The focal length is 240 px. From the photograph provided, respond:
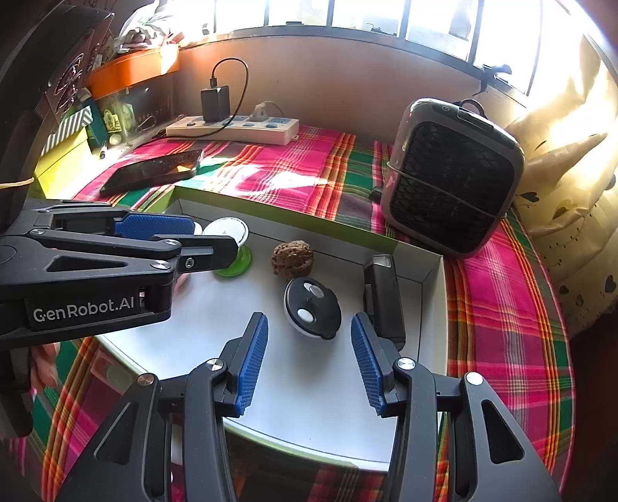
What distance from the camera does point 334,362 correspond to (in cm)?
13.8

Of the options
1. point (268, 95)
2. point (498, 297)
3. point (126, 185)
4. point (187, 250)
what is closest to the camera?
point (187, 250)

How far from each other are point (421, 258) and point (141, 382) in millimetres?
182

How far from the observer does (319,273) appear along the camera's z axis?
0.180m

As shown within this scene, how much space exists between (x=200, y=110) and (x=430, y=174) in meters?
0.573

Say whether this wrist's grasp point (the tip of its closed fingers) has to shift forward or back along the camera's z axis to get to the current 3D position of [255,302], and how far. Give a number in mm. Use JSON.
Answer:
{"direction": "forward", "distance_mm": 31}

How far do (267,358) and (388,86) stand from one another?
1.528 feet

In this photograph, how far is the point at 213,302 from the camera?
15.7 cm

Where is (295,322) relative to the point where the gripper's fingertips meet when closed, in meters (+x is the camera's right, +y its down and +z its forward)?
(-0.008, -0.001, 0.003)

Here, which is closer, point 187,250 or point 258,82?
point 187,250

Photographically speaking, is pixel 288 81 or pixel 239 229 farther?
pixel 288 81

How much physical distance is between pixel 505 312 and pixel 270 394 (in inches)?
8.68

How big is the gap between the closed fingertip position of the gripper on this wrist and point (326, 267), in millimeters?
64

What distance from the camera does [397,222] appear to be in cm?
20.7

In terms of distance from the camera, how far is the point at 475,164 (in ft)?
0.454

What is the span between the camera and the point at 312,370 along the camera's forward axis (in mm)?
133

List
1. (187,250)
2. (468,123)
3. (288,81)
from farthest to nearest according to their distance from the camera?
1. (288,81)
2. (468,123)
3. (187,250)

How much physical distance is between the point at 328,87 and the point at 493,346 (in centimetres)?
48.5

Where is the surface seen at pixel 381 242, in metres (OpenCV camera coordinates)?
(0.053, -0.012, 0.167)

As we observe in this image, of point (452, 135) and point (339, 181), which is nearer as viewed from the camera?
point (452, 135)

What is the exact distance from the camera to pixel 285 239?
0.193m

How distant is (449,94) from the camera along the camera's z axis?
0.980 ft

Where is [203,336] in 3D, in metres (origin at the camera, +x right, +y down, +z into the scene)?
(-0.068, 0.051, 0.140)

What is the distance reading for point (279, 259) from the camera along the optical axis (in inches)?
6.22

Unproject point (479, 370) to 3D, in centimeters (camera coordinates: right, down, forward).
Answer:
(13.3, 8.6, 13.3)

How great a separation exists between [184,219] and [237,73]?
46.3cm

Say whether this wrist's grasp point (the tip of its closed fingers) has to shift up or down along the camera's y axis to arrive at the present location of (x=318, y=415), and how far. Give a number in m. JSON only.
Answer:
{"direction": "down", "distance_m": 0.053}
